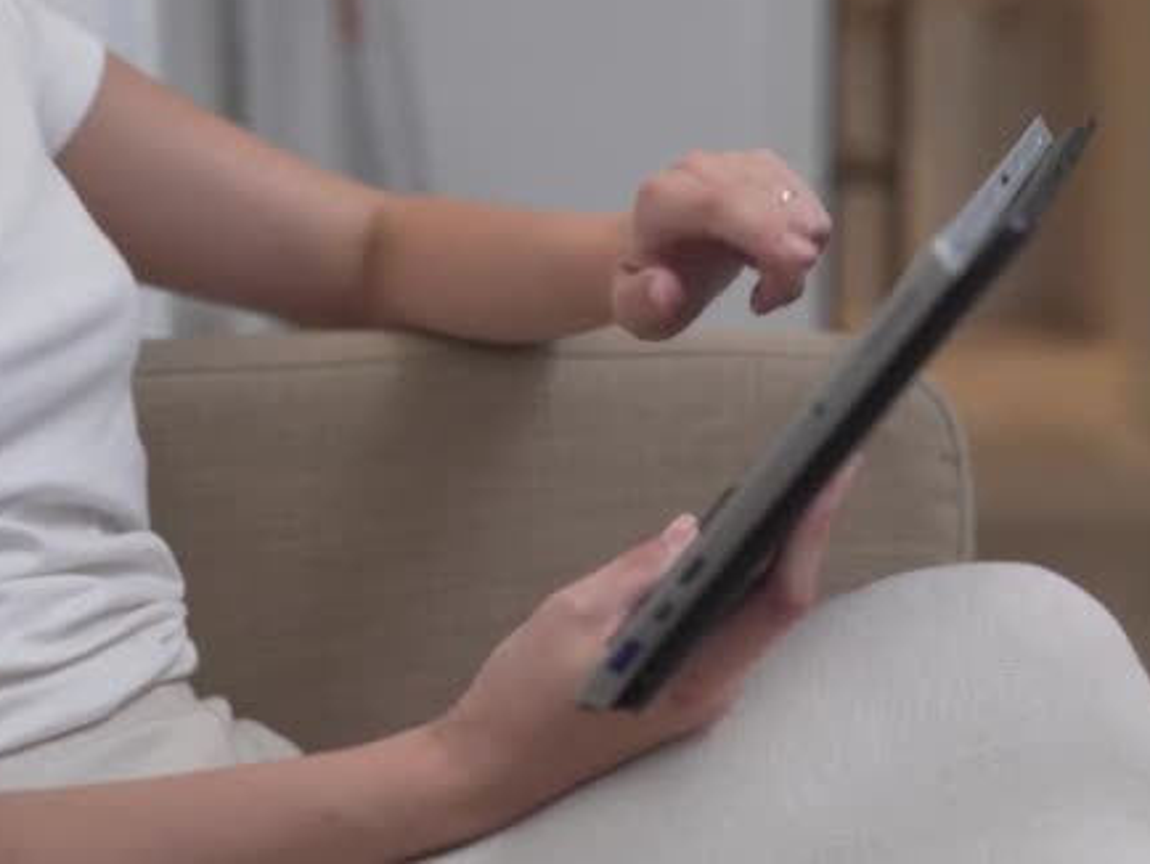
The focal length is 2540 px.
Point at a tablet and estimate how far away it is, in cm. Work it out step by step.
Location: (833, 422)
Opposite edges: (600, 708), (1087, 125)
Span in the image = √((1087 − 600)² + (708 − 125)²) = 760 px
Actual span ≈ 28.3 cm
Distance from the camera = focal length × actual span / span in the image = 2540 × 28.3 / 760 = 94.6 cm
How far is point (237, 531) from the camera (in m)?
1.420
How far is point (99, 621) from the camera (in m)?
1.217
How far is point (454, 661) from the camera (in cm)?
143.3
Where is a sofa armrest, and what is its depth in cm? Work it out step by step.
Location: (472, 494)
Opposite edges: (170, 534), (957, 430)
Span in the image = √((957 − 170)² + (534 − 430)²) = 794 px
Actual span ≈ 44.3 cm
Distance from the camera = focal length × actual span / span in the image = 2540 × 44.3 / 794 = 141.7 cm
